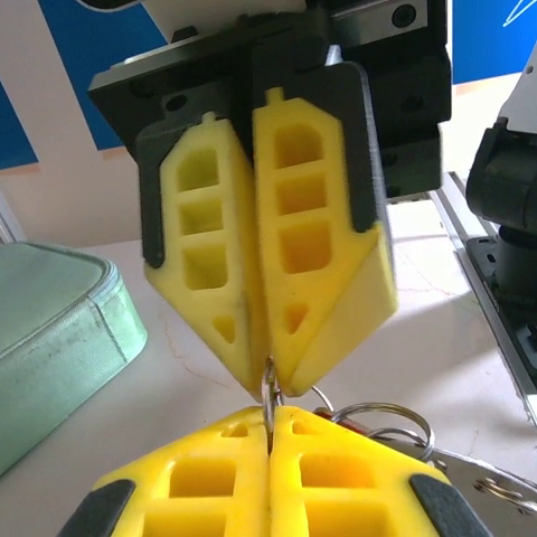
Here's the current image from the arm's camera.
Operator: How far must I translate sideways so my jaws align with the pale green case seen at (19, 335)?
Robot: Left by 20.2cm.
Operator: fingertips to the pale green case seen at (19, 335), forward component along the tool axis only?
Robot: 22.4cm.
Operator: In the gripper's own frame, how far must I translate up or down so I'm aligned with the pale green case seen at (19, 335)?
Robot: Down by 13.0cm.
